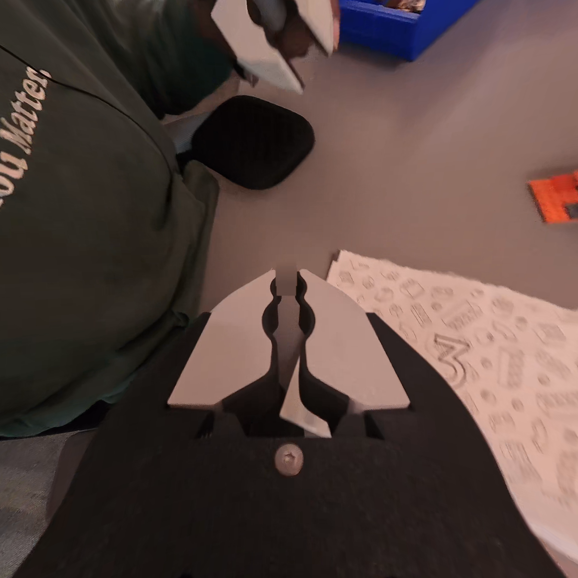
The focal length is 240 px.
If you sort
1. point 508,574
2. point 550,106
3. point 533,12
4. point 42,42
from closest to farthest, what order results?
point 508,574
point 42,42
point 550,106
point 533,12

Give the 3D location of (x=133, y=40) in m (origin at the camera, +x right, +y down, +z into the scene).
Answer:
(-0.191, -0.304, 0.297)

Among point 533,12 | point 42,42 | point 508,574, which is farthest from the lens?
point 533,12

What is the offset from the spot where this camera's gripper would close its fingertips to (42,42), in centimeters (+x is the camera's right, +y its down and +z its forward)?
(-18.5, -17.6, 3.7)

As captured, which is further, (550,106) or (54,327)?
(550,106)

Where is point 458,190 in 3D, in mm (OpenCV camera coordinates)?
(181, -105, 258)

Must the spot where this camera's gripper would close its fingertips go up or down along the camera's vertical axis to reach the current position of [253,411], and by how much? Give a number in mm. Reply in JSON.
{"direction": "down", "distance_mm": 45}

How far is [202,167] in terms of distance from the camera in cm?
33.4

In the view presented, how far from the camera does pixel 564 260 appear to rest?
0.700 ft

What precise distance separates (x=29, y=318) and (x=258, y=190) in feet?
0.830

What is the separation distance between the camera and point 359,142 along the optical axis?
311 mm

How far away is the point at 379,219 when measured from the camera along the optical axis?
26.5 cm

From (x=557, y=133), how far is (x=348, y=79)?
26.4 cm

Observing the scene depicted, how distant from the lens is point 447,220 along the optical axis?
0.817ft

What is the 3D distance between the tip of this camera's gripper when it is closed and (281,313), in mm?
111

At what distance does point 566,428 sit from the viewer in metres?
0.168

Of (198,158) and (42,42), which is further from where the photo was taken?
(198,158)

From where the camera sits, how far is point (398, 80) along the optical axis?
0.336 meters

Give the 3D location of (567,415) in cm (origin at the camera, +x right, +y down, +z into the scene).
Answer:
(19.6, 8.9, 17.0)

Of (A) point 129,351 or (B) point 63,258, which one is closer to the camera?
(B) point 63,258

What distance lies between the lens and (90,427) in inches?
12.49

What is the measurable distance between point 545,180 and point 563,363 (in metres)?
0.179

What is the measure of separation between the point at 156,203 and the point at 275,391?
9.83 inches

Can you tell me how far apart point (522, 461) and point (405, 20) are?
0.468m

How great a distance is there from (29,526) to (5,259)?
4.721 feet

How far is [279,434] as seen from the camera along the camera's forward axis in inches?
7.70

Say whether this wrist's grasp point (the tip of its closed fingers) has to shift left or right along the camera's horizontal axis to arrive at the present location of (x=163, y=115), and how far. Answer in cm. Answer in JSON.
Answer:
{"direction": "left", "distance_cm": 19.4}
